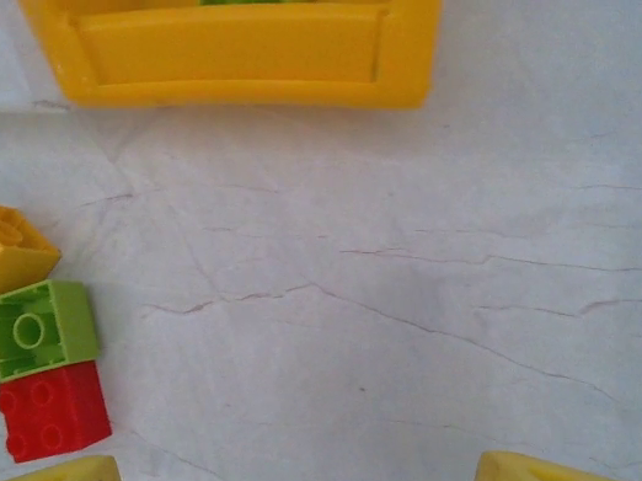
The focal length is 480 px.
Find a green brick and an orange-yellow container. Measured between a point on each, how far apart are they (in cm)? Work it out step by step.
Green brick: pixel (41, 325), depth ≈ 17.8 cm
Orange-yellow container: pixel (117, 52), depth ≈ 14.8 cm
Offset across the image ≈ 9.4 cm
Depth offset = 17.8 − 14.8 = 3.0 cm
Total distance = √(offset across the image² + depth offset²) = √(9.4² + 3.0²) = 9.9 cm
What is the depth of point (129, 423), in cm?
19.4
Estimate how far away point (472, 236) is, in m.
0.17
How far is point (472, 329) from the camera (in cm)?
16.5
